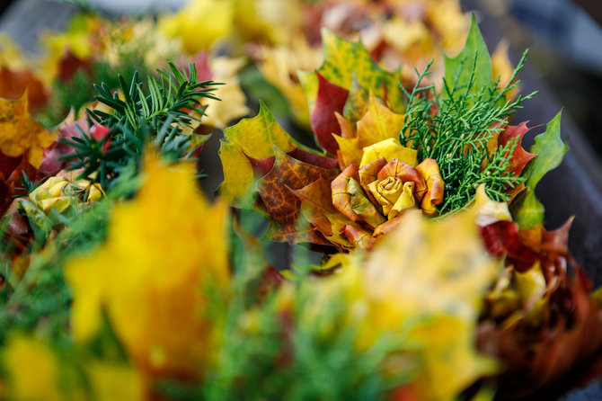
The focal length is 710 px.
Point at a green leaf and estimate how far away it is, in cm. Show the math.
Position in the image: (535, 173)
Endpoints: (520, 228), (561, 111)
Size in the image = sqrt((561 - 520)^2 + (228 - 111)^2) = 124 px
Actual size ≈ 6.7 cm
Depth = focal length * actual size / size in the image = 710 * 6.7 / 124 = 38.4 cm
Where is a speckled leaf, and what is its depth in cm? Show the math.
Position in the image: (252, 147)
Endpoints: (224, 197), (273, 116)
Size in the image = sqrt((273 - 224)^2 + (197 - 116)^2) = 95 px
Actual size ≈ 5.5 cm
Depth = focal length * actual size / size in the image = 710 * 5.5 / 95 = 41.1 cm
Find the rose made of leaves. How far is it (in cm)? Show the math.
Position in the image: (385, 193)
Endpoints: (336, 208), (440, 177)
Size in the image = sqrt((440 - 336)^2 + (208 - 177)^2) = 109 px
Actual size ≈ 6.1 cm
Depth = focal length * actual size / size in the image = 710 * 6.1 / 109 = 39.7 cm
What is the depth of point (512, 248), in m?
0.361
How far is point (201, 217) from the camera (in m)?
0.302
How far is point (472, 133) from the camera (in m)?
0.393
